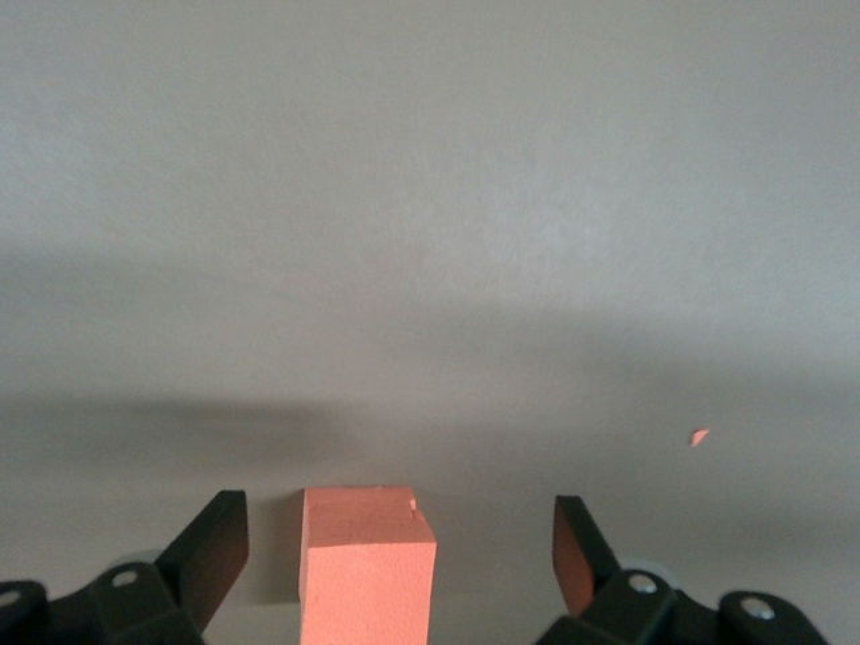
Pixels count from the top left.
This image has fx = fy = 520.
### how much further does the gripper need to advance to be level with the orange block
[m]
0.062 meters

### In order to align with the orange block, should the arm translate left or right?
Left

